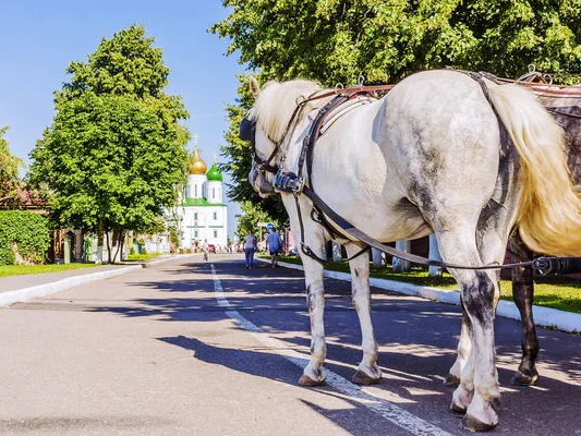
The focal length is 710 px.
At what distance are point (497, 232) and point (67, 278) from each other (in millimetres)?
18081

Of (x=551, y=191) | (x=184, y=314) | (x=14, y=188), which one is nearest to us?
(x=551, y=191)

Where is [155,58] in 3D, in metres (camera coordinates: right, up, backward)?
(-9.14, 10.80, -48.10)

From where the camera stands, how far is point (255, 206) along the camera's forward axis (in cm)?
3342

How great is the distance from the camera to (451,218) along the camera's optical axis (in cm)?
415

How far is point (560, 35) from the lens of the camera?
14.8m

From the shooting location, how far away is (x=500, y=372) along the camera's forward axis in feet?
19.2

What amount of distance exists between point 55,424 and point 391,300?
402 inches

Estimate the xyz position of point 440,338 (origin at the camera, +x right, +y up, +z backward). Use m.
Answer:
(1.69, -1.35, -8.04)

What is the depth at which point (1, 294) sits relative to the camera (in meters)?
13.6

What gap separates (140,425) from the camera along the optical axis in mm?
4239

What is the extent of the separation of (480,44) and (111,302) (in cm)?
970

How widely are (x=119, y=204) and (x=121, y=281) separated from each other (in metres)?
15.1

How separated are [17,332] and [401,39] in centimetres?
1040

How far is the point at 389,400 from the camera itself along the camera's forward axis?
481 centimetres

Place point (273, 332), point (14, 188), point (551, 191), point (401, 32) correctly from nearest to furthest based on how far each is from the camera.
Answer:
point (551, 191) < point (273, 332) < point (401, 32) < point (14, 188)

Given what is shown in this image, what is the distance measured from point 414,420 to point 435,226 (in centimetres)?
116

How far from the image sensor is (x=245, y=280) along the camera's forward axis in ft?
75.7

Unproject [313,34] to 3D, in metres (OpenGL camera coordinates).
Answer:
(0.56, 4.52, -17.54)

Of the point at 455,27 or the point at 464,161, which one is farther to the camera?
the point at 455,27

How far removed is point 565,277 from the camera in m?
19.4

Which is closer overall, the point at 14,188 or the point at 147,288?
the point at 147,288

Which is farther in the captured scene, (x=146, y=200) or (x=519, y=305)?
(x=146, y=200)
